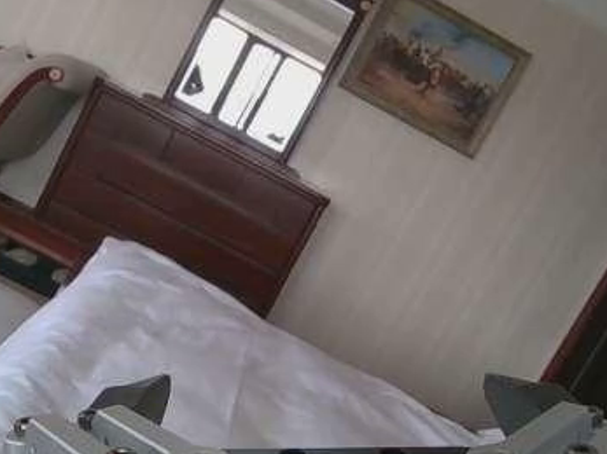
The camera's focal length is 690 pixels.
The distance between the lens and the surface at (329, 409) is 129.5 centimetres.
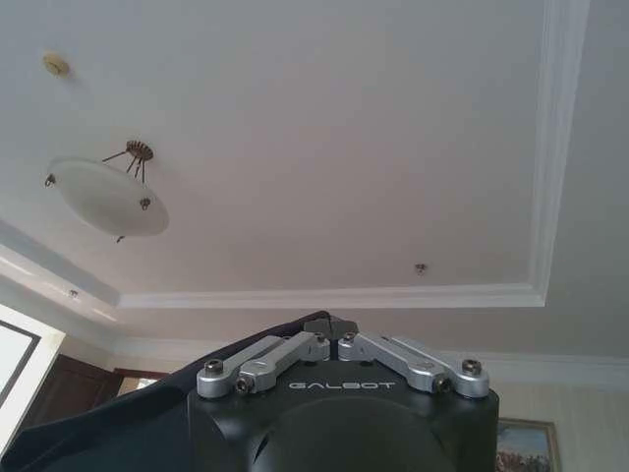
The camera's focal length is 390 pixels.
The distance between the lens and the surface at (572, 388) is 282.0 centimetres.
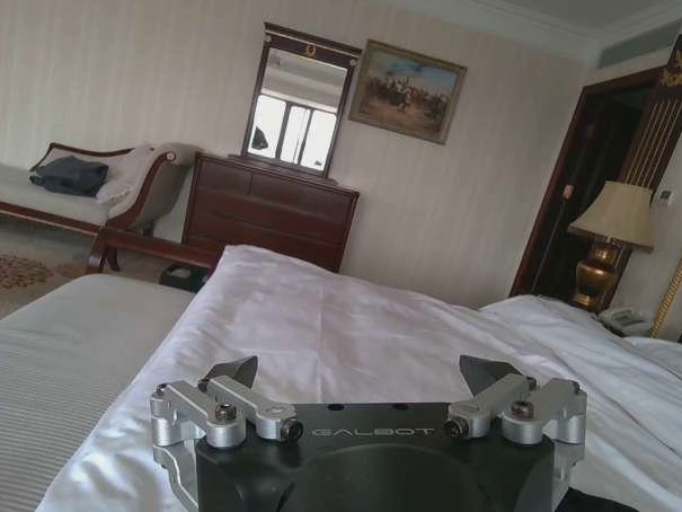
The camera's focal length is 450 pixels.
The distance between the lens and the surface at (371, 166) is 359.4 centimetres.
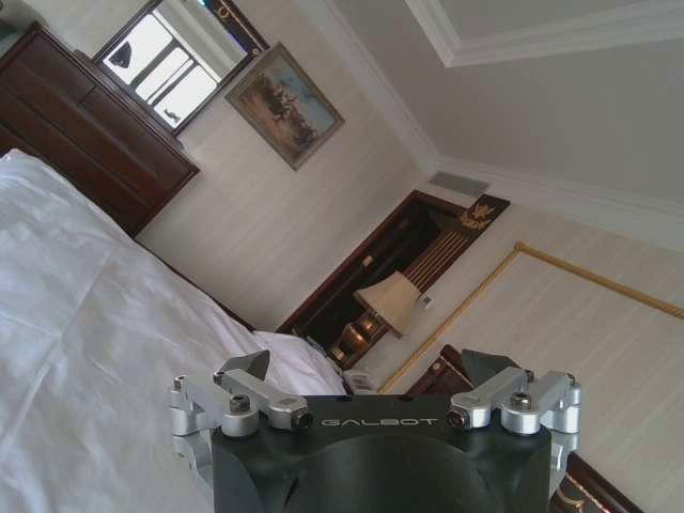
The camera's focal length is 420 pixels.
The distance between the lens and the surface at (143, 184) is 277.9 centimetres.
